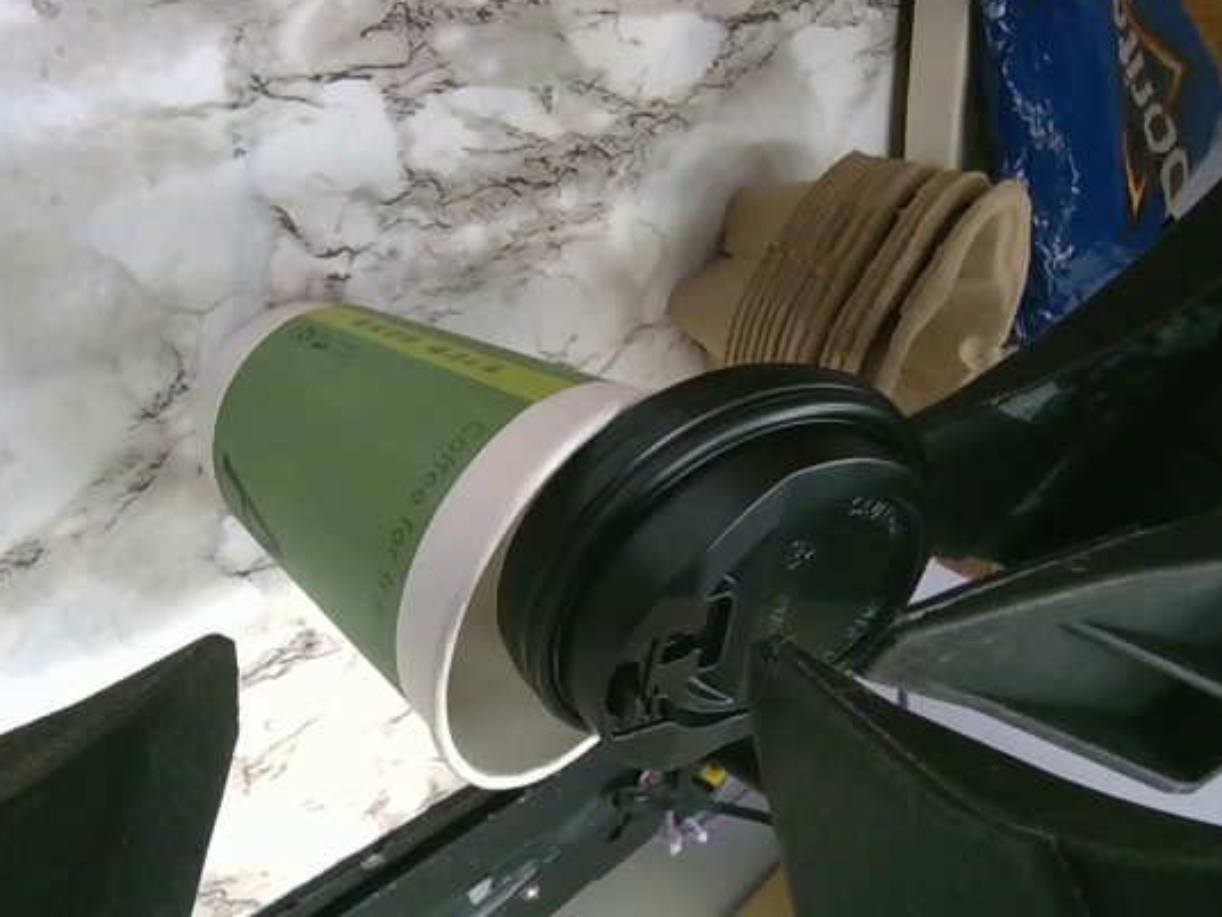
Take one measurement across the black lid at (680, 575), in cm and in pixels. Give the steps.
Actual span ≈ 8.4 cm
Edge pixels: (526, 681), (905, 423)
Apparent span = √((905 - 526)² + (681 - 423)²) = 458 px
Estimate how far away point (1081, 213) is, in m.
0.406
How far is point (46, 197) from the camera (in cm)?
17.5
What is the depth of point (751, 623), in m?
0.162
